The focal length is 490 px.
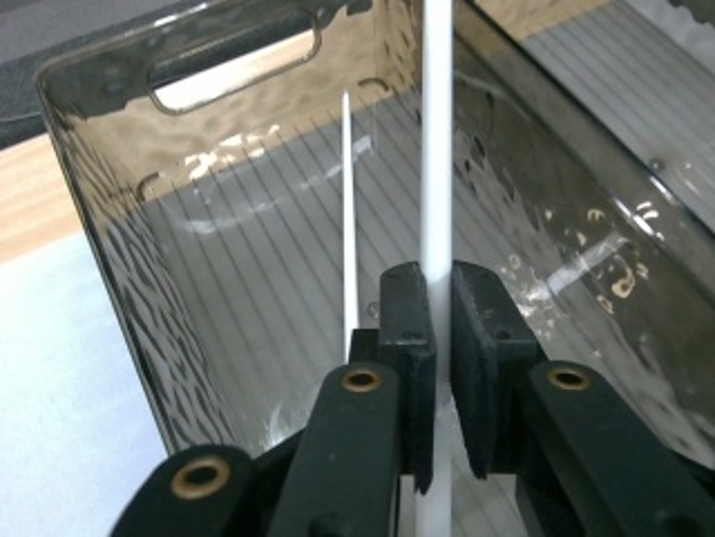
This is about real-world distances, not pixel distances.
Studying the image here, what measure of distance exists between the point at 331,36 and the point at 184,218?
11.7 centimetres

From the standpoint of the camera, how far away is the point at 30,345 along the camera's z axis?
0.745ft

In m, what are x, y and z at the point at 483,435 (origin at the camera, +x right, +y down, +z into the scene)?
(0.019, 0.025, 0.072)

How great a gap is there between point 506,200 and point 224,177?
0.14 metres

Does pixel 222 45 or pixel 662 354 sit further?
pixel 222 45

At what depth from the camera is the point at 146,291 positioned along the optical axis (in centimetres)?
17.9

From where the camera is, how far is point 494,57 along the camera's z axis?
190 mm

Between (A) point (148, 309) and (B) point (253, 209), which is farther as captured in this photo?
(B) point (253, 209)

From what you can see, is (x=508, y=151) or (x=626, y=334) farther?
(x=508, y=151)

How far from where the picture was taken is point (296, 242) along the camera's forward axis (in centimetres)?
23.7

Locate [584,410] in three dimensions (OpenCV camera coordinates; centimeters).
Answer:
(2.9, 1.8, 5.9)

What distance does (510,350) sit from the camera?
0.07 m

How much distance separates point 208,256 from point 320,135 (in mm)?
88

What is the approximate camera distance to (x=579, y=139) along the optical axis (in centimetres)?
16.9

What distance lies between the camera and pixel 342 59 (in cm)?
25.9

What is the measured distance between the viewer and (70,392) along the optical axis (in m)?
0.22

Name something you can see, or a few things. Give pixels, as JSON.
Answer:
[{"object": "bin", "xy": [99, 168]}]

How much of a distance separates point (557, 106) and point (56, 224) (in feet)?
0.85
